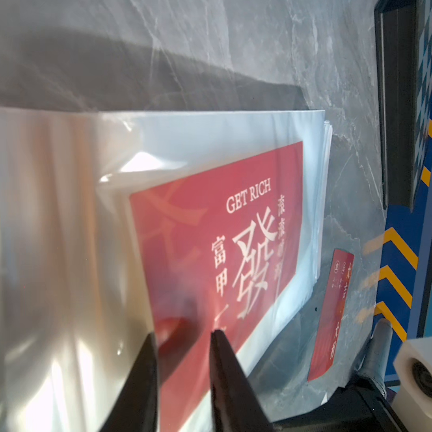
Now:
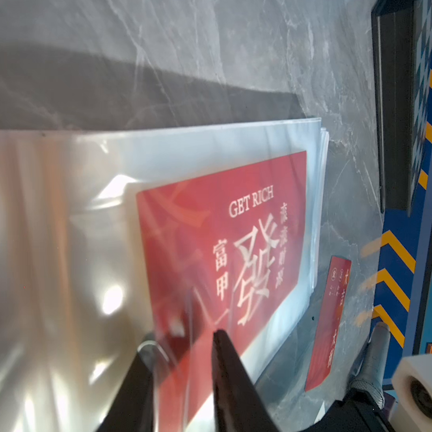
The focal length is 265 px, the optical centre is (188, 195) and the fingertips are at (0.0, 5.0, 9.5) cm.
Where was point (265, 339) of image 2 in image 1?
[266, 328]
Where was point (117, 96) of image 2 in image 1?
[135, 83]
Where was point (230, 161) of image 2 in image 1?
[238, 147]
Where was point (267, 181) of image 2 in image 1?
[273, 169]
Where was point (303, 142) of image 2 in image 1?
[307, 134]
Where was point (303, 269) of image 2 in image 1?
[302, 260]
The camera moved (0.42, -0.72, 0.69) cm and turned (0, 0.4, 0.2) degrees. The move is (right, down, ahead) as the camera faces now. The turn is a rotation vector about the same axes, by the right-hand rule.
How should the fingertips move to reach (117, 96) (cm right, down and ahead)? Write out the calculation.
Same point in image 1: (135, 83)
Lens distortion: small
Corrected for the turn = (135, 83) rotated by (0, -0.4, -0.2) degrees = (133, 83)
Disparity in x = 133 - 117 = 16 px
Pixels from centre = 133 - 188 = -55 px
Depth = (focal length * move right - pixels from centre * move ahead) / disparity = (265 * 0.42 - (-55) * 0.69) / 16 = (111.3 - (-37.95)) / 16 = 149.25 / 16 = 9.3 cm
Right of the camera ~ -2.5 cm
Down from the camera ~ -3.2 cm
Offset = (right, down, depth) - fingertips = (-2.5, -3.2, 9.3) - (0.0, 5.0, 9.5) = (-2.5, -8.2, -0.2) cm
Between the fingers? no
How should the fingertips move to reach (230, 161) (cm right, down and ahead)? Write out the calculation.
Same point in image 1: (238, 147)
Lens distortion: small
Corrected for the turn = (238, 147) rotated by (0, -0.4, -0.2) degrees = (236, 147)
Disparity in y = 147 - 161 = -14 px
Pixels from centre = 147 - 195 = -48 px
Depth = (focal length * move down - pixels from centre * move ahead) / disparity = (265 * (-0.72) - (-48) * 0.69) / (-14) = (-190.8 - (-33.12)) / (-14) = -157.68 / (-14) = 11.3 cm
Right of the camera ~ 1.8 cm
Down from the camera ~ -1.3 cm
Offset = (right, down, depth) - fingertips = (1.8, -1.3, 11.3) - (0.0, 5.0, 9.5) = (1.8, -6.3, 1.8) cm
Between the fingers? no
